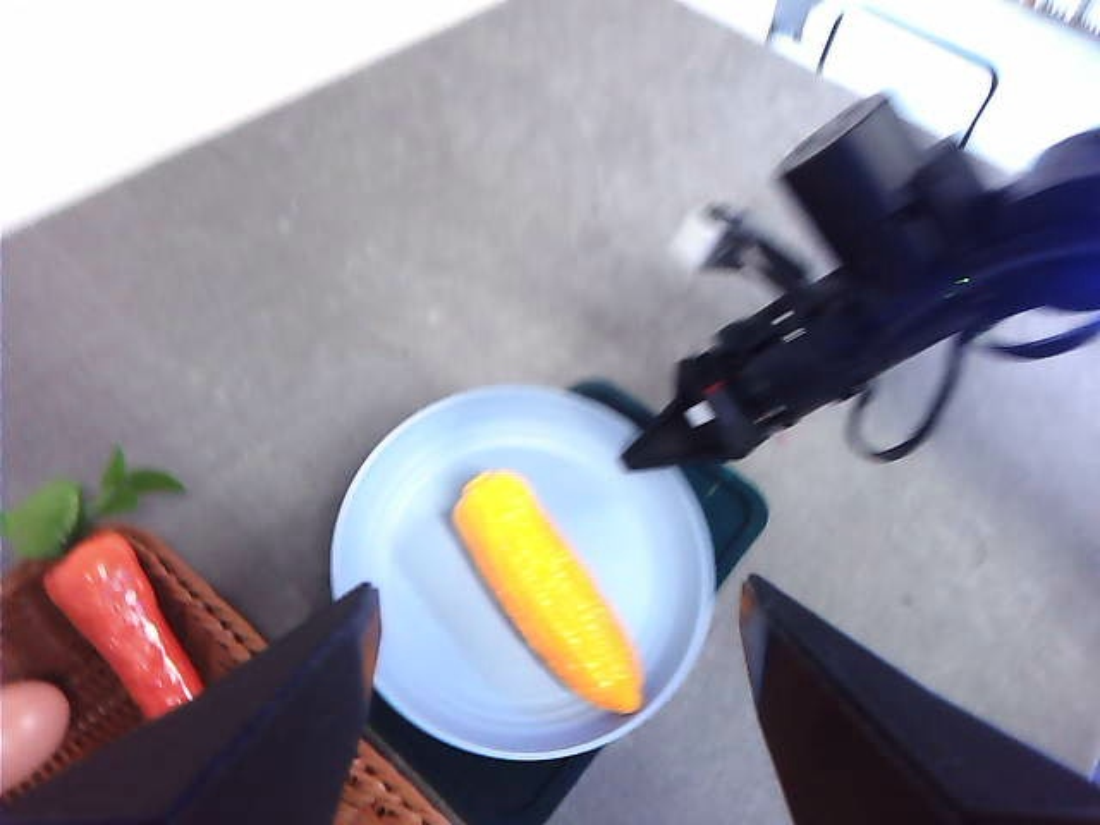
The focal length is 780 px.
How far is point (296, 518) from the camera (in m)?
0.482
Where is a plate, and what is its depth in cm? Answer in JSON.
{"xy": [415, 568], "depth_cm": 46.1}
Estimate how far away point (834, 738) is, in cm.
8.9
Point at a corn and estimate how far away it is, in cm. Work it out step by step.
Position in the image: (545, 590)
Opposite edges: (472, 479), (625, 711)
Size in pixels = sqrt((625 - 472)^2 + (711 - 479)^2) = 278 px
Real size: about 15.1 cm
Distance from the camera = focal length * real size / size in pixels = 780 * 15.1 / 278 = 42.4 cm
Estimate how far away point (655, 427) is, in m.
0.460
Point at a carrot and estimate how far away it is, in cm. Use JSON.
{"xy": [122, 619], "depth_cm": 36.5}
